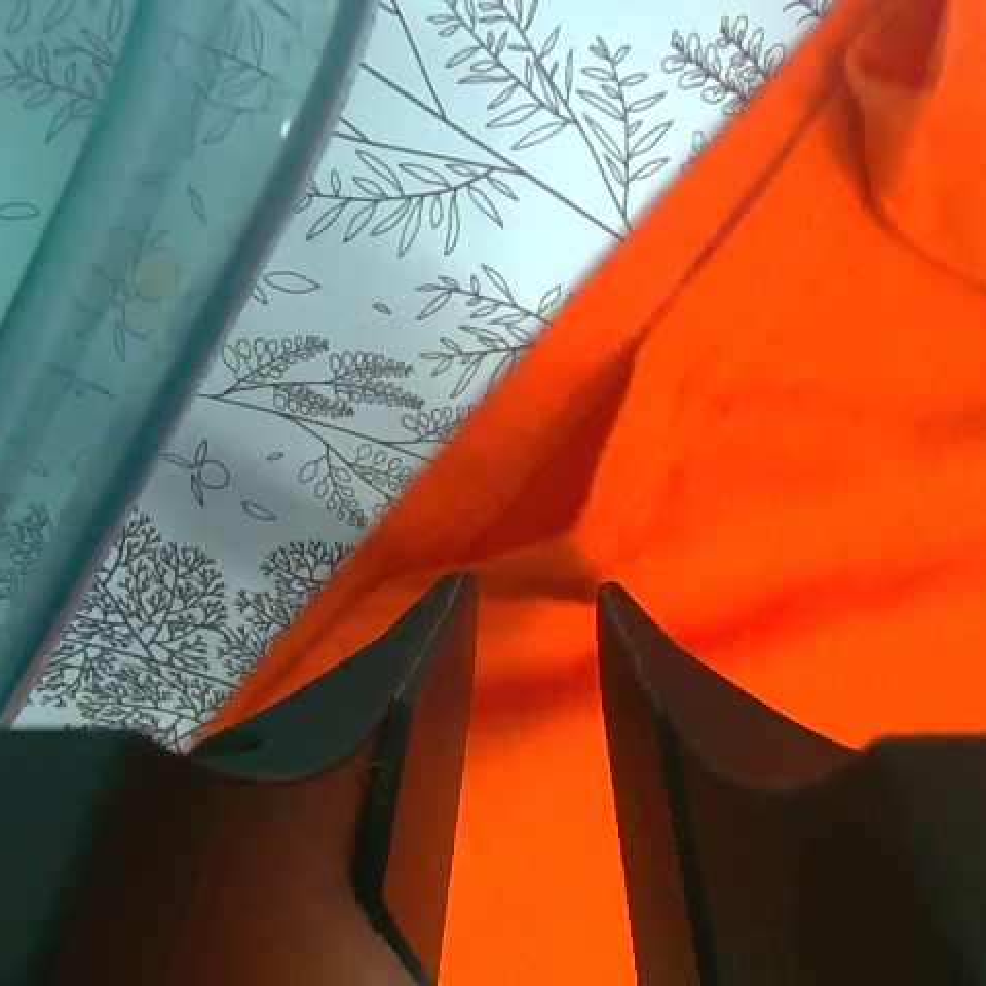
What's the left-right separation from the fingertips to the cloth at pixel (x=896, y=473)?
(A) left 3 inches
(B) right 3 inches
Answer: B
Is the gripper going to be short of the cloth at pixel (x=896, y=473) even after moving 0.5 inches in the direction it points?
(A) Yes
(B) No
Answer: A
